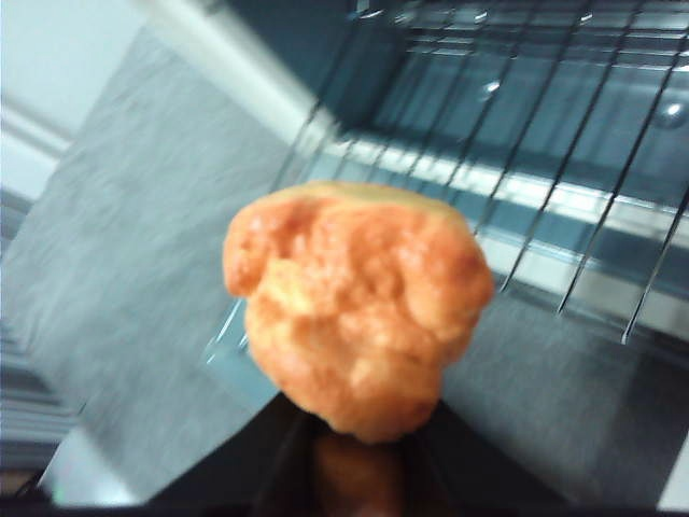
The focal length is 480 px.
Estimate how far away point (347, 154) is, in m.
0.318
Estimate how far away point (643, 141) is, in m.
0.239
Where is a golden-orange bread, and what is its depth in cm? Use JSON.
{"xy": [364, 279], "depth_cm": 8.1}
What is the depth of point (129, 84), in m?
0.649
